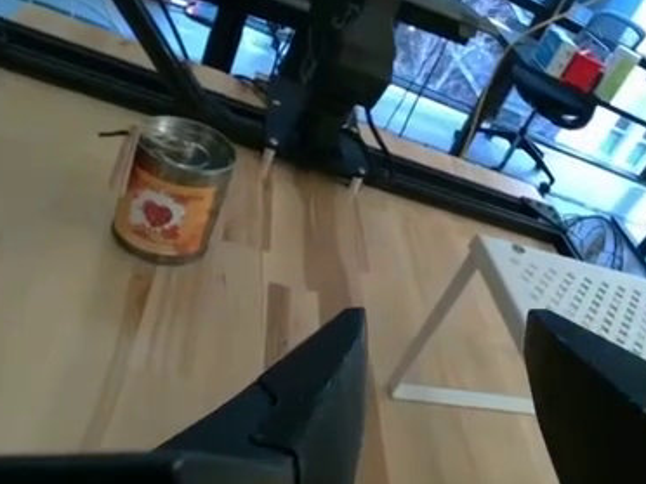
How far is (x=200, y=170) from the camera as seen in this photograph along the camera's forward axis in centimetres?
41.9

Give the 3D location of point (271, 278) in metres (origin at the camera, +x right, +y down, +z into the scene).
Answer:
(-0.042, 0.031, 0.496)

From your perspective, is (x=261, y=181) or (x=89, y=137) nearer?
(x=89, y=137)

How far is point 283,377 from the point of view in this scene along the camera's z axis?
0.077 m

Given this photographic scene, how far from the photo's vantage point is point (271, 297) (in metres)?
0.476

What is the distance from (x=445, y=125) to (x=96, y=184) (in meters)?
3.101

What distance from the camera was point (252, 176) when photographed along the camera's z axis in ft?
2.018

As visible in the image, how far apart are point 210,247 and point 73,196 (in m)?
0.114

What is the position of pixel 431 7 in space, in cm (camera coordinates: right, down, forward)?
(22.2, -47.8, 111.7)

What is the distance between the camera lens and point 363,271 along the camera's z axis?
1.809 ft

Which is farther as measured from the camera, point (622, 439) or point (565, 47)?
point (565, 47)

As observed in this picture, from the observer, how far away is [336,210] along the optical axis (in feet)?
2.036

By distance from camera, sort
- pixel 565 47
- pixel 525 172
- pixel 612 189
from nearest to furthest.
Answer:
pixel 565 47 → pixel 525 172 → pixel 612 189

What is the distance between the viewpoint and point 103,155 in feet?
1.789

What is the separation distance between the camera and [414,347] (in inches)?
16.21

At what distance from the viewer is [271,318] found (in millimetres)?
458

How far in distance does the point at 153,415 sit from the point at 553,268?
267mm

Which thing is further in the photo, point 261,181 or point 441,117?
point 441,117

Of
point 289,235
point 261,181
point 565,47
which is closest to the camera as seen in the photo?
point 289,235

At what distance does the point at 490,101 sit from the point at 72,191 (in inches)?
95.48

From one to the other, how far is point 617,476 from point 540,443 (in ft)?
1.413

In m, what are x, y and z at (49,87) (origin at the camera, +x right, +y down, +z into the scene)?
(-0.272, -0.156, 0.605)

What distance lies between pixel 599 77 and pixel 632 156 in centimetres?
206.4
